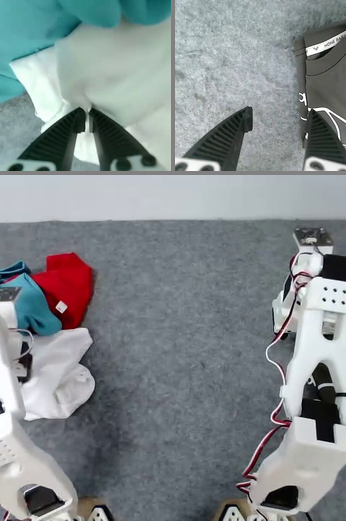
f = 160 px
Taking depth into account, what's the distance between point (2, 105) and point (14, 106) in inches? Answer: 0.4
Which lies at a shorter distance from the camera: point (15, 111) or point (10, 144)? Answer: point (15, 111)
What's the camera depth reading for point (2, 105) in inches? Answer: 6.0
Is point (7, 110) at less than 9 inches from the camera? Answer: yes
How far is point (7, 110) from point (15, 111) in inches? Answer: 0.3
